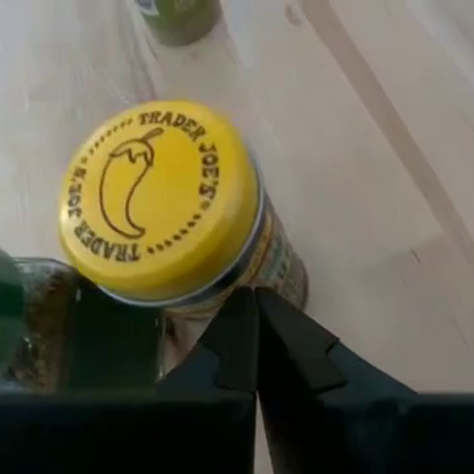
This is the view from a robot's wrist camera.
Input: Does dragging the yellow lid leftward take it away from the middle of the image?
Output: yes
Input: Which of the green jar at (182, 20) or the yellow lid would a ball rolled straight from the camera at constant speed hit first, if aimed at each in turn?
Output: the yellow lid
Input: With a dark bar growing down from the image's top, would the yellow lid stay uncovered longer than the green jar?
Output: yes
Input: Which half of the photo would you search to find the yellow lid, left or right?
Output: left
